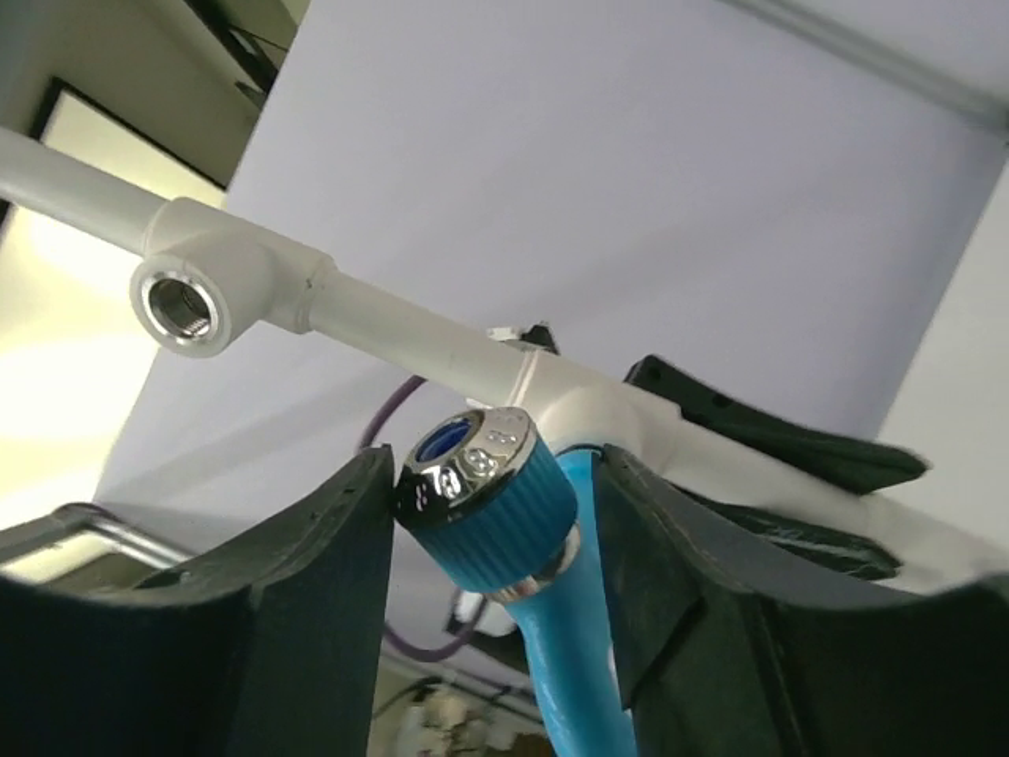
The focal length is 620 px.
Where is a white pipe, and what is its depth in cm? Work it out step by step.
Location: (43, 180)
Edge pixels: (58, 220), (83, 163)
Apparent size = √((83 - 58)² + (220 - 163)²) = 62 px
Real size ≈ 2.5 cm
Depth = focal length × real size / apparent size = 620 × 2.5 / 62 = 25.0 cm
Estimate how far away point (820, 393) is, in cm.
83.9
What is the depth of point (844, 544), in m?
0.236
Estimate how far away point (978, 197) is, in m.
0.818
